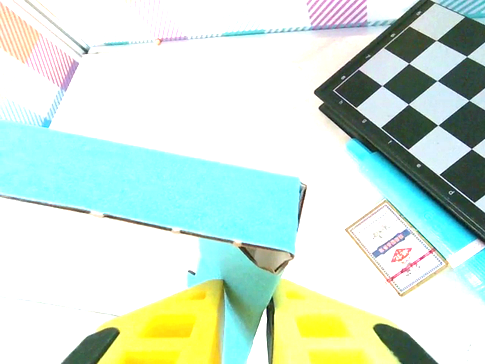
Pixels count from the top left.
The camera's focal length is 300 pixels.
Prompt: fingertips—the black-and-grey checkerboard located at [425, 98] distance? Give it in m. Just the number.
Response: 0.343

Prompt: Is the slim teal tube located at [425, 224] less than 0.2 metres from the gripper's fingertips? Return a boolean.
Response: False

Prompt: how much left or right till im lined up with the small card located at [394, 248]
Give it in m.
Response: right by 0.164

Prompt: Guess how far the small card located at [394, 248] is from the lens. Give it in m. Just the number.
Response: 0.317

